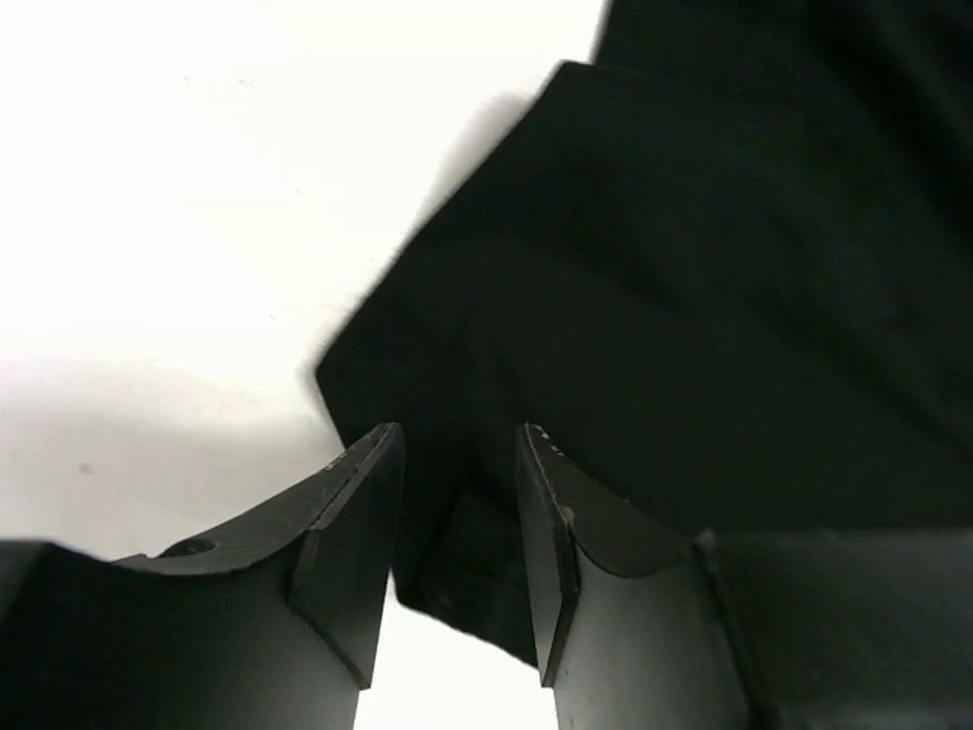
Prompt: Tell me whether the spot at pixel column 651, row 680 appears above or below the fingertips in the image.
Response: below

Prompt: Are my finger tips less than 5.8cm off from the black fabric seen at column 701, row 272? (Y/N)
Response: N

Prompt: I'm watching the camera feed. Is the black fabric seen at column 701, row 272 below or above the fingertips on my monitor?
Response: above

